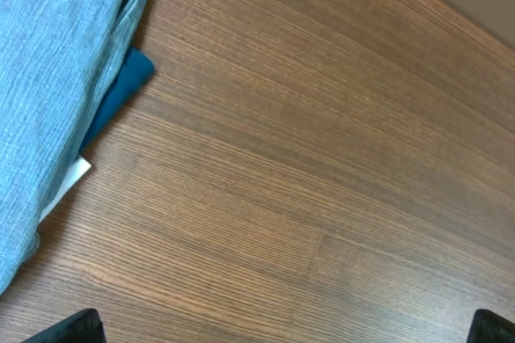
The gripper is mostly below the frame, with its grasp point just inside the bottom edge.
Which way is the blue fabric garment near (22, 45) from the hand, and how far along each of the hand's axes?
Answer: 17.3 centimetres left, 5.4 centimetres up and 18.8 centimetres forward
